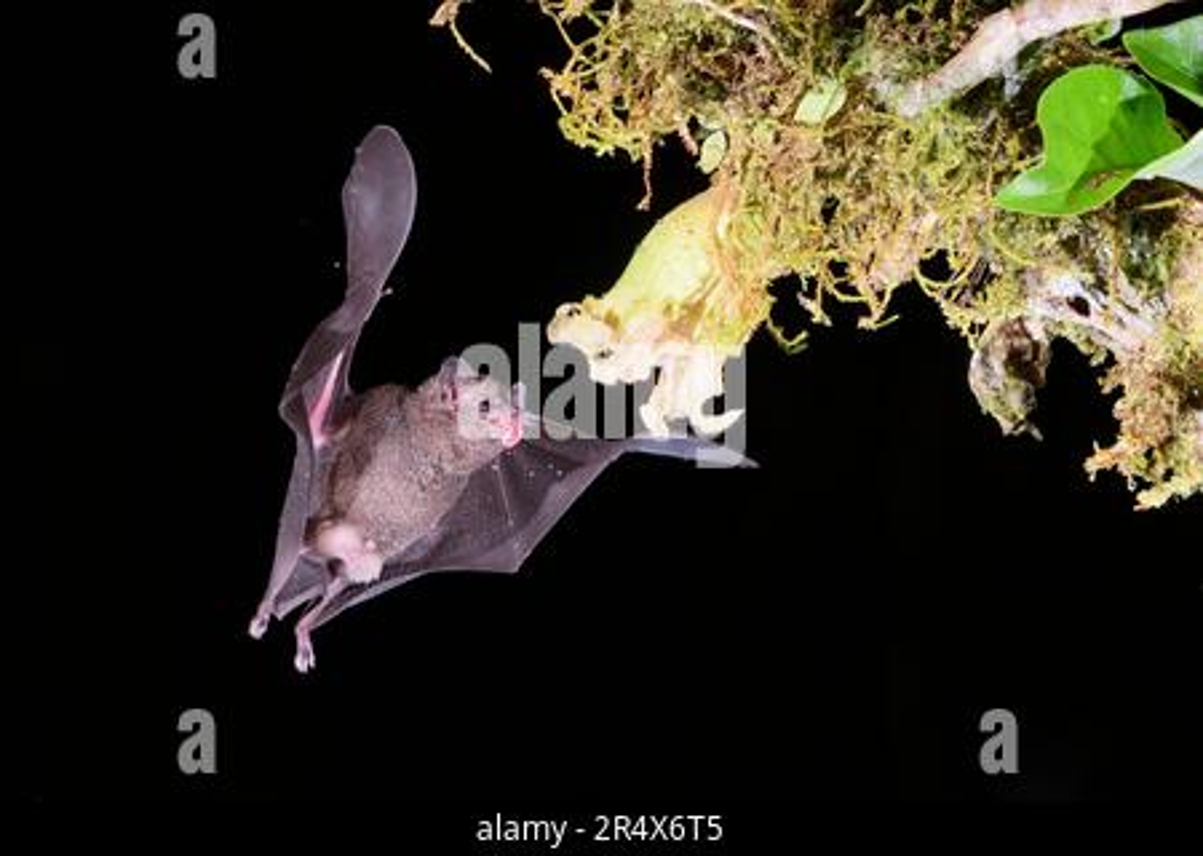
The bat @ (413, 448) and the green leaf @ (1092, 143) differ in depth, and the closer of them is the green leaf.
